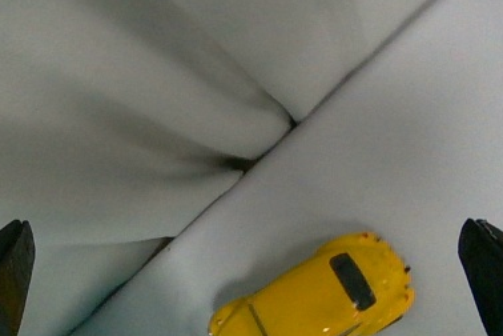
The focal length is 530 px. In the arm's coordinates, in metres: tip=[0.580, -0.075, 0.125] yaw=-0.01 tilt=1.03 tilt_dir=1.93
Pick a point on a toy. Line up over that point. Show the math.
Toy: pixel (314, 314)
Going straight down, the gripper lands at: (397, 290)
Offset right in the picture ~ -0.034 m
Offset up in the picture ~ -0.010 m
Picture right, in the arm's axes = (cos(yaw), sin(yaw)) = (cos(-0.01), sin(-0.01)) = (1.000, -0.010)
Picture up, in the arm's axes = (-sin(yaw), cos(yaw)) = (0.010, 1.000)
Move = offset right * picture right + offset up * picture up = -0.034 * (1.000, -0.010) + (-0.010) * (0.010, 1.000) = (-0.034, -0.010) m
Target = tip + move = (0.580, -0.075) + (-0.034, -0.010) = (0.546, -0.085) m
Distance to move = sqrt((-0.034)**2 + (-0.010)**2) = 0.035 m
Lined up before moving (within 0.02 m)? 0.035 >= 0.02, so no
